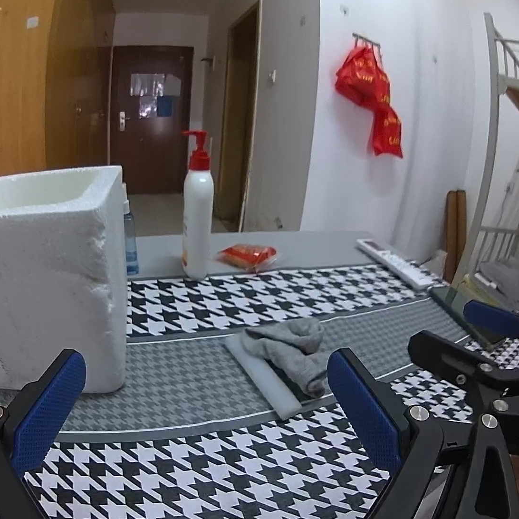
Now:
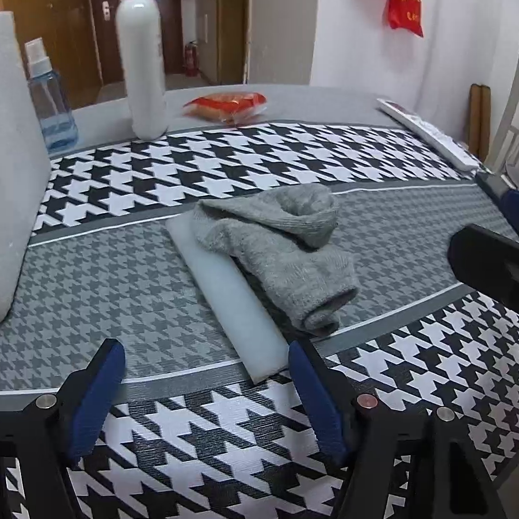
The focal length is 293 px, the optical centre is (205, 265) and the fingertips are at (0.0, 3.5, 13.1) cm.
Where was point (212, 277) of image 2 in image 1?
[256, 370]
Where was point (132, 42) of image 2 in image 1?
[196, 210]
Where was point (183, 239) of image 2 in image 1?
[236, 349]
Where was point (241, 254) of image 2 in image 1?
[273, 357]
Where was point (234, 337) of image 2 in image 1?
[270, 399]
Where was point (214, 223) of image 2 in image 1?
[256, 340]
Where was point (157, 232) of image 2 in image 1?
[217, 344]
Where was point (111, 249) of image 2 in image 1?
[190, 352]
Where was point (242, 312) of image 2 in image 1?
[274, 387]
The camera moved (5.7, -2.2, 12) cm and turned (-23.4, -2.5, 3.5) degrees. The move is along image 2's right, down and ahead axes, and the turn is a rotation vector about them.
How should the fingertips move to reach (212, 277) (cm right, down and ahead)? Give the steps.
Match in image 1: (256, 370)
Lens distortion: too large to triangulate
Estimated depth ≈ 14.6 cm
Right of the camera = (x - centre x) × depth / focal length = (212 - 205) × 14.6 / 293 = 0.3 cm
Down from the camera = (y - centre y) × depth / focal length = (277 - 265) × 14.6 / 293 = 0.6 cm
Offset = (right, down, depth) - fingertips = (0.3, 0.6, 14.6) - (0.0, 3.5, 13.1) = (0.3, -2.9, 1.5) cm
Would closing now pinch that exact spot? no
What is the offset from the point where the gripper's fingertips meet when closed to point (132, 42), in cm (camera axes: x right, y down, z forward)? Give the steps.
Match in image 1: (196, 210)
Lens distortion: too large to triangulate
Estimated depth ≈ 18.8 cm
Right of the camera ≈ -6.1 cm
Down from the camera ≈ -18.7 cm
Offset = (right, down, depth) - fingertips = (-6.1, -18.7, 18.8) - (0.0, 3.5, 13.1) = (-6.1, -22.2, 5.7) cm
Would closing now pinch that exact spot? no
